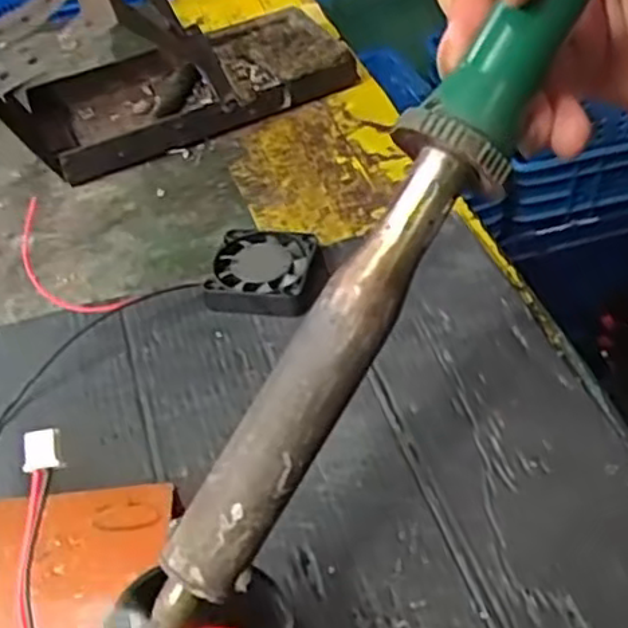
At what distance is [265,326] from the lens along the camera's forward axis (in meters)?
0.323

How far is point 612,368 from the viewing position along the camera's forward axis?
1164 millimetres

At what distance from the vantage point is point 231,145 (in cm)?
41.6

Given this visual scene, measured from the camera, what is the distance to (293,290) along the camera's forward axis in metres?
0.322

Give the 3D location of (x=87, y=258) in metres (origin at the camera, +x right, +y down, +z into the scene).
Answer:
(-0.099, -0.025, 0.366)

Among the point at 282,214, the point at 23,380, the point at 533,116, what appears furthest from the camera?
the point at 282,214

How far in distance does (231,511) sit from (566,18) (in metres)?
0.149

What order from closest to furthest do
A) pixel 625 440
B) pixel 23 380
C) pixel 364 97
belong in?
pixel 625 440, pixel 23 380, pixel 364 97

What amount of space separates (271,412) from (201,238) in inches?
7.29

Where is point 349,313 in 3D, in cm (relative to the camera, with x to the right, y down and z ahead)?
(0.9, 0.0, 20.1)

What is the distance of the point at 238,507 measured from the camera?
19.7 centimetres

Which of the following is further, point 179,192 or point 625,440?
point 179,192

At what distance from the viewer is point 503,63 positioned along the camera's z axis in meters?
0.204

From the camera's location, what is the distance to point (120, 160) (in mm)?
404

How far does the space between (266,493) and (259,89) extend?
0.278 metres

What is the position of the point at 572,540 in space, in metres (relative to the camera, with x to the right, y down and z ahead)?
(0.078, 0.068, 0.250)

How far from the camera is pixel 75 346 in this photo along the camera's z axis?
31.9 centimetres

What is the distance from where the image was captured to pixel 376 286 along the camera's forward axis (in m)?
0.202

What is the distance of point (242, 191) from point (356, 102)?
8.5 centimetres

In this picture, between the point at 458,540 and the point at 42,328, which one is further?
the point at 42,328

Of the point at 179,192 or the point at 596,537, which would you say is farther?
the point at 179,192

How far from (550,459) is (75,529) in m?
0.148

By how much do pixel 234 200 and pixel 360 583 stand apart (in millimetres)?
200
